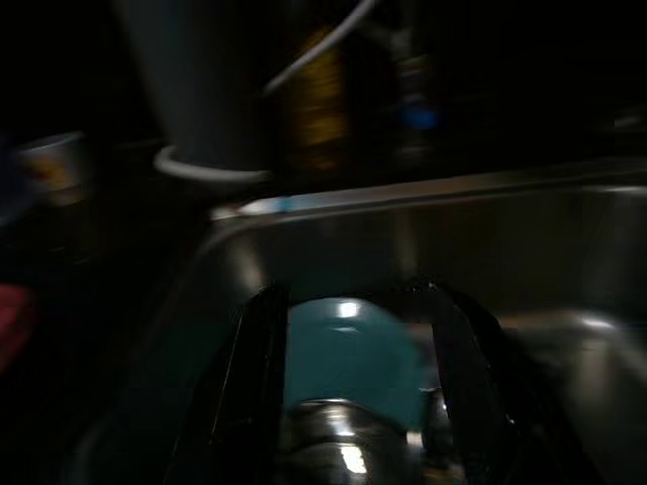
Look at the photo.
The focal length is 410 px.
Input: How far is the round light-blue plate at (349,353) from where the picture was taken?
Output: Depth: 46.7 cm.
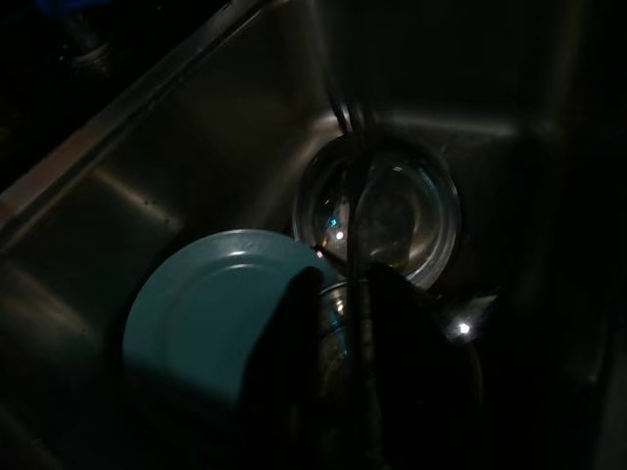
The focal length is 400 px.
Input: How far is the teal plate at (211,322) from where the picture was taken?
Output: Depth: 37.5 cm.
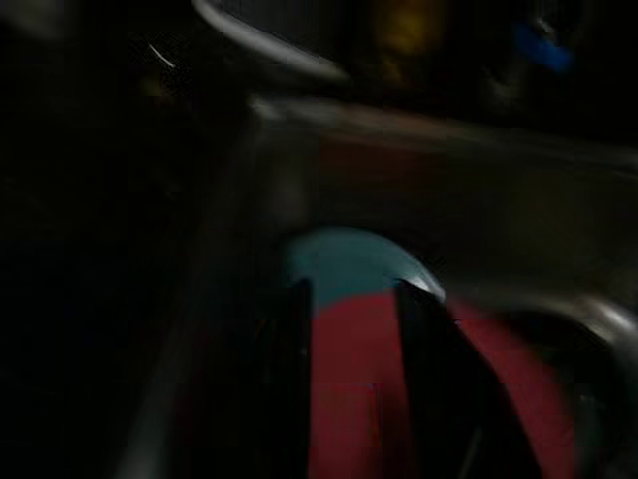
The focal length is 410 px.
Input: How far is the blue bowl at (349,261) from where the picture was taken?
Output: Depth: 40.4 cm.
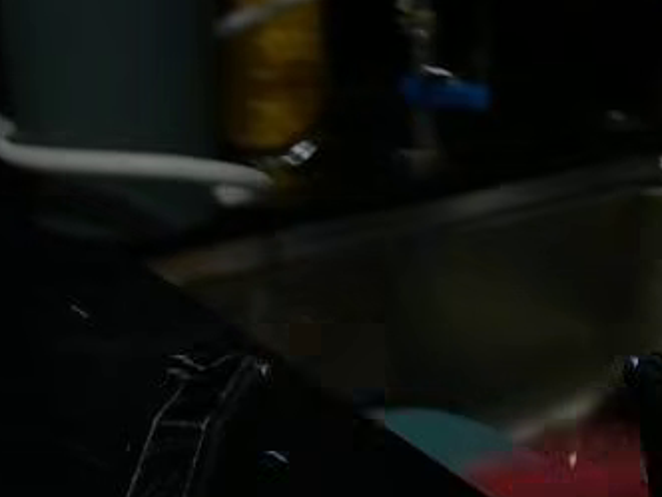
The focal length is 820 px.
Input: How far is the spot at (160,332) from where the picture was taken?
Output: Depth: 33.4 cm.
